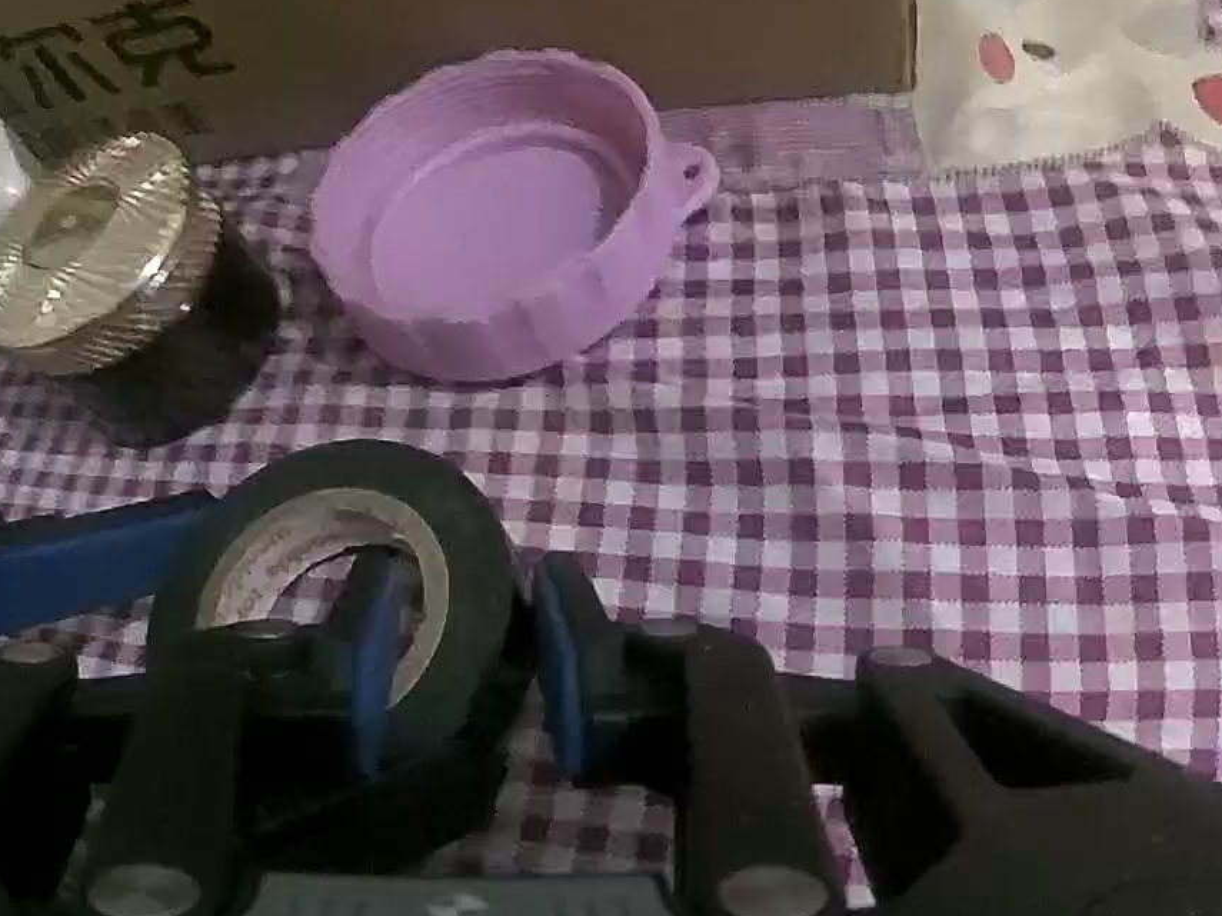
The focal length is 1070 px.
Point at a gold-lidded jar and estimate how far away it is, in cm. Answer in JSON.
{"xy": [113, 285], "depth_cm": 21.0}
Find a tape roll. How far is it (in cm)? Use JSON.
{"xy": [343, 496], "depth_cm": 16.1}
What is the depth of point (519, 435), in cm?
19.9
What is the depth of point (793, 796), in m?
0.067
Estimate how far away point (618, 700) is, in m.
0.095
